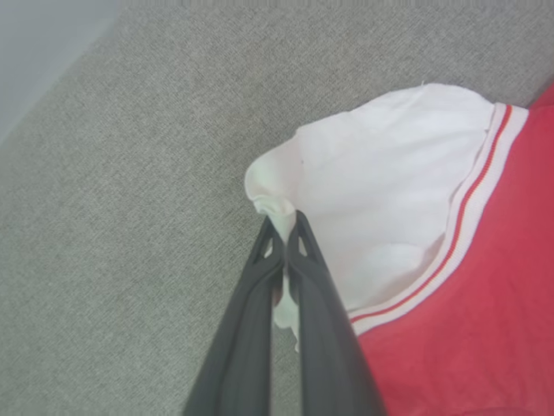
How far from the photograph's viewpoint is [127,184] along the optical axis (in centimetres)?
17.2

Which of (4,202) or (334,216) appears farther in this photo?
(4,202)

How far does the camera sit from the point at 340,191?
6.05 inches

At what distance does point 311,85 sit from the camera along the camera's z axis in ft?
0.522

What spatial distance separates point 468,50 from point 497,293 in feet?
0.454

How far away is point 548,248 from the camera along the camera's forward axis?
145 millimetres

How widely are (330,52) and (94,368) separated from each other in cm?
22.9

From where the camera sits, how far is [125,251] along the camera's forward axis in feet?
0.557

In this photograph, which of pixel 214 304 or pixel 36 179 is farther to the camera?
pixel 36 179

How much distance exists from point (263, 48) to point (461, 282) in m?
0.176

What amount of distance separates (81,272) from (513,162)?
261mm

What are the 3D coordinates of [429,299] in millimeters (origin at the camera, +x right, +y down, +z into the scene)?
(83, 50, 149)

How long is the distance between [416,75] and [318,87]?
0.183 feet

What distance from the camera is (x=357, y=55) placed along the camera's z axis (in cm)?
15.6

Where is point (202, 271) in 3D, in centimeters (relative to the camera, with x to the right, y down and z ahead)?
(-4.1, 3.6, 16.3)

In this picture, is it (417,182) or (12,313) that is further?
(12,313)

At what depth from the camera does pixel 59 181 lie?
7.10 inches

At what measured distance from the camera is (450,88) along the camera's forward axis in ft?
0.484

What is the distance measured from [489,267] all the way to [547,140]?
0.270 ft

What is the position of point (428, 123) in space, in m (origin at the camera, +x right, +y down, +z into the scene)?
(0.084, -0.047, 0.149)

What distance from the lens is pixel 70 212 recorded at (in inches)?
6.98
